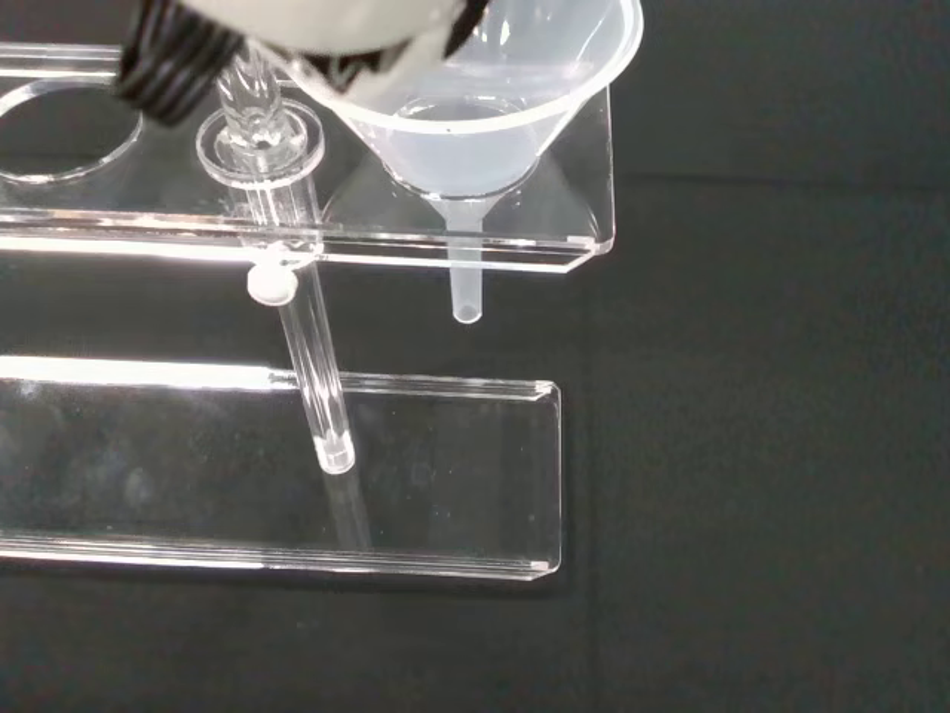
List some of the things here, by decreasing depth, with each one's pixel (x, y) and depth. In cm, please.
clear acrylic rack: [315, 467], 39.8 cm
clear glass tube: [260, 138], 24.6 cm
clear plastic funnel: [475, 124], 20.1 cm

